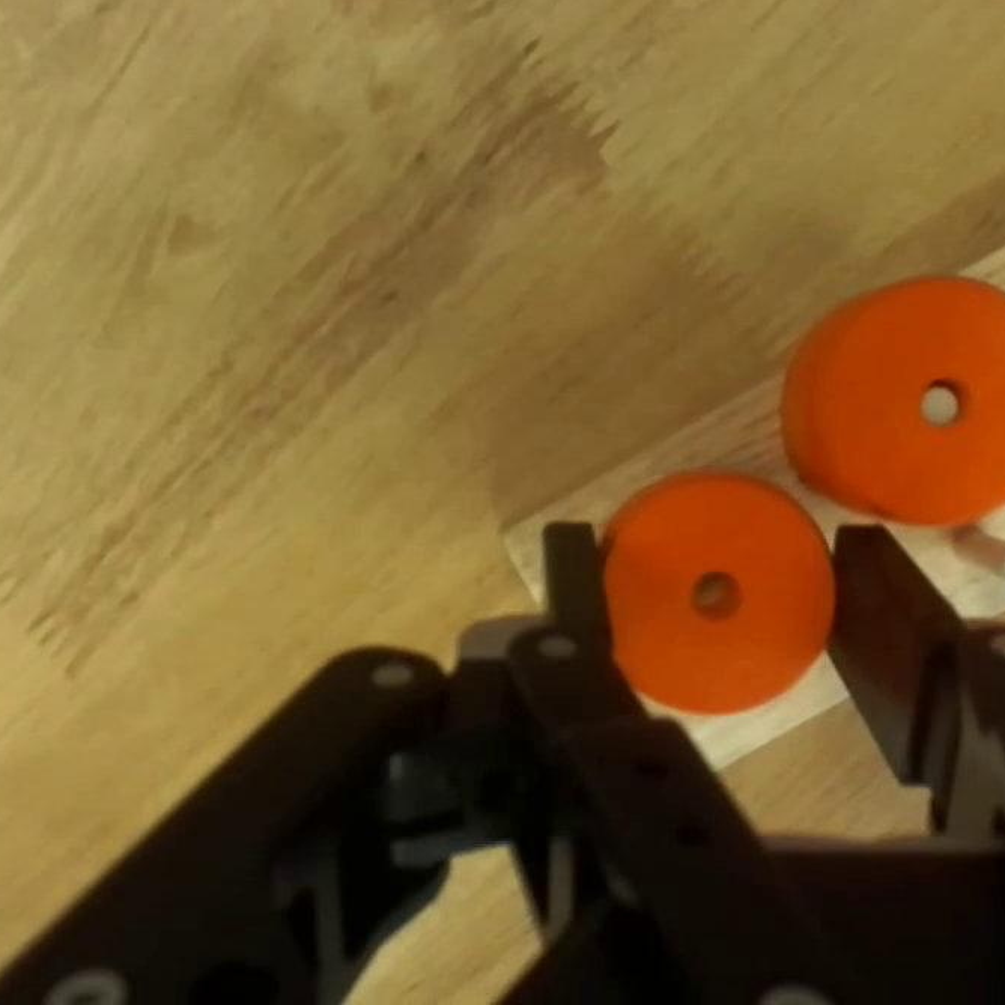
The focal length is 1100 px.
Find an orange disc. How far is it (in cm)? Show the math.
Pixel: (721, 593)
Edge pixels: (702, 472), (738, 710)
Size in the image = sqrt((738 - 702)**2 + (710 - 472)**2) = 241 px
Actual size ~ 3.5 cm
Depth = focal length * actual size / size in the image = 1100 * 3.5 / 241 = 16.0 cm
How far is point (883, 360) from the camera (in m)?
0.166
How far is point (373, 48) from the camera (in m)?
0.185
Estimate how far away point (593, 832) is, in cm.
9.1
